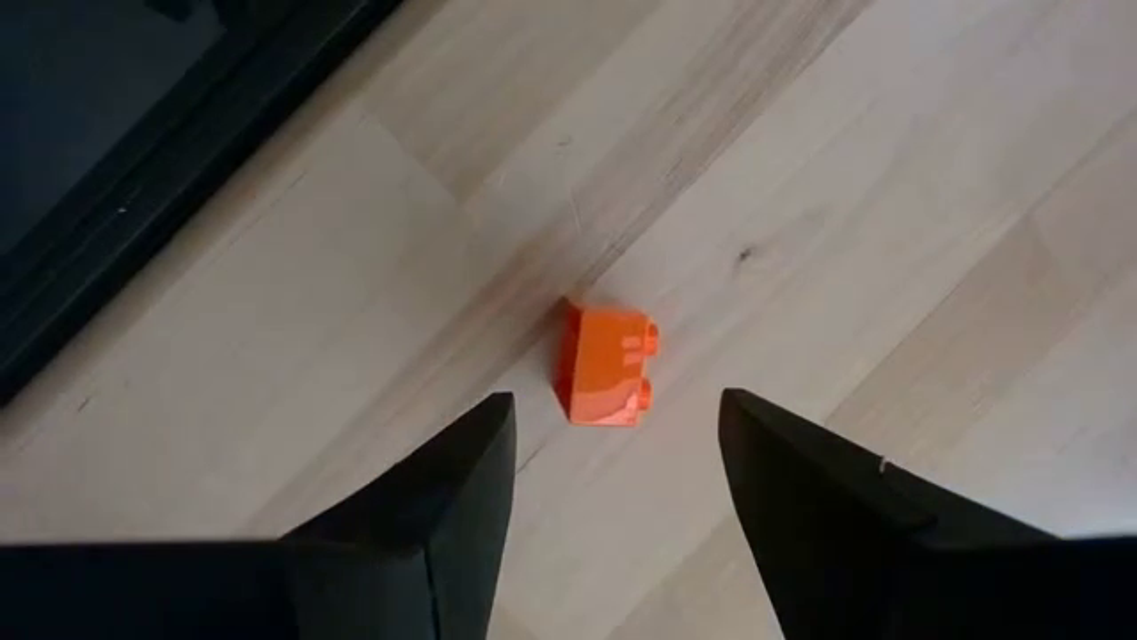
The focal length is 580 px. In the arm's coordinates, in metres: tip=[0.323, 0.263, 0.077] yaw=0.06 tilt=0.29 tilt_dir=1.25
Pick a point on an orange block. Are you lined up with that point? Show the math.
Orange block: at (610, 344)
Where the gripper would land: (578, 370)
Gap right in the image ≈ 0.008 m
Gap up in the image ≈ 0.008 m
Image right, in the arm's axes = (cos(yaw), sin(yaw)) = (cos(0.06), sin(0.06)) = (0.998, 0.060)
Image up, in the arm's axes = (-sin(yaw), cos(yaw)) = (-0.060, 0.998)
Move = gap right × image right + gap up × image up = 0.008 × (0.998, 0.060) + 0.008 × (-0.060, 0.998) = (0.008, 0.008) m
Goal = tip + move = (0.323, 0.263) + (0.008, 0.008) = (0.331, 0.271) m
Length of the move = √(0.008² + 0.008²) = 0.011 m
Lined up (within 0.02 m)? 0.011 < 0.02, so yes
